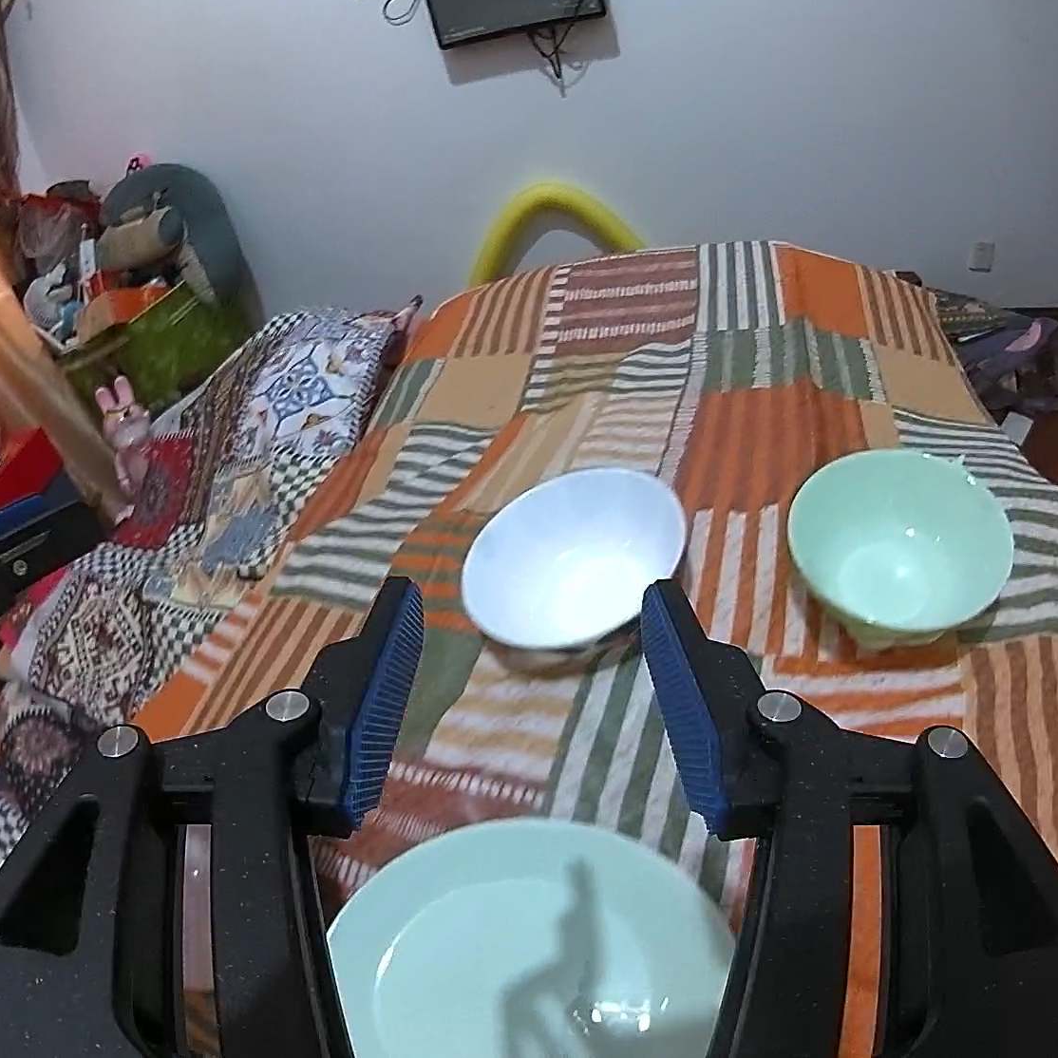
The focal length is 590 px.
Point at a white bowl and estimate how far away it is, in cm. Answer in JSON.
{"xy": [573, 571], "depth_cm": 39.6}
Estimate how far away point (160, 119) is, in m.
1.275
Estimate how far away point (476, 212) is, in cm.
143.2
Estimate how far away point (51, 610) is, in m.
0.631
